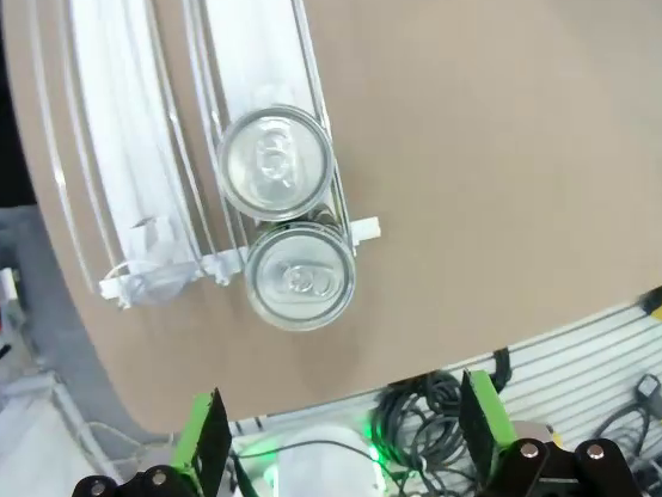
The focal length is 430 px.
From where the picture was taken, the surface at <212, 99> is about 31.8cm away.
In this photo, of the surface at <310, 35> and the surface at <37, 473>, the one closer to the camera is the surface at <310, 35>.
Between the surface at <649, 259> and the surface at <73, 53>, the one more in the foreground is the surface at <73, 53>.
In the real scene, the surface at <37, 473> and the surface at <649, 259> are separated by 172.8cm, point to point.
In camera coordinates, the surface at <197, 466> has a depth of 10.3cm.
